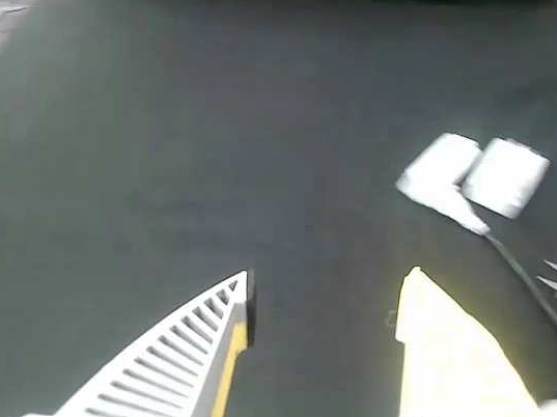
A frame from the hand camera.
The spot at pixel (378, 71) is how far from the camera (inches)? Somewhere near 16.0 in.
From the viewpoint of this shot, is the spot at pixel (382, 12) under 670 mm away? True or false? true
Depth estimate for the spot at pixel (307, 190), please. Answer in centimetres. 36.0 cm.
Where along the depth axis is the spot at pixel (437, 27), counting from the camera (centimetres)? Depth: 42.1 cm.
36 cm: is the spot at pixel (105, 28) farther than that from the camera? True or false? true
